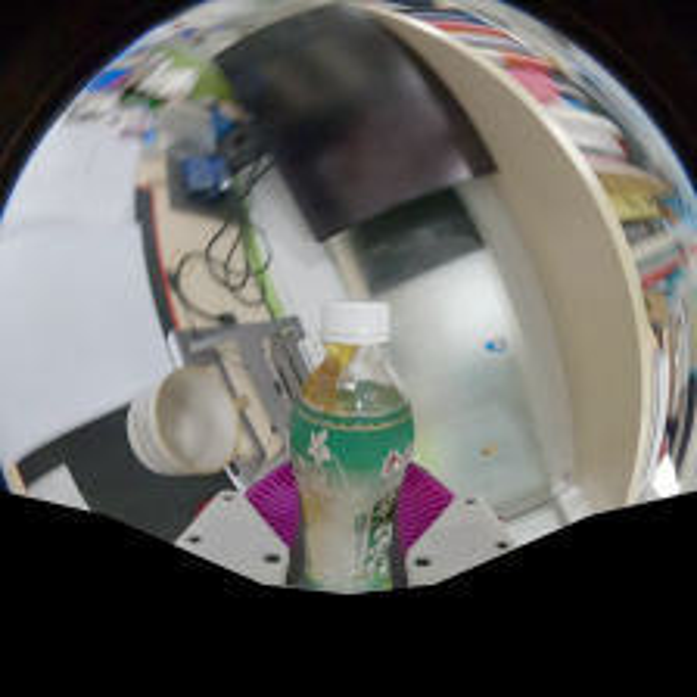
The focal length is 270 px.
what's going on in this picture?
a gripper with purple fingers holds a drink bottle over a cluttered desk with a cup, some cables and a dark screen.
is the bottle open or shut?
it's shut, with its cap on.
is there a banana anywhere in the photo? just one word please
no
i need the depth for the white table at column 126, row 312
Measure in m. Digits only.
0.210
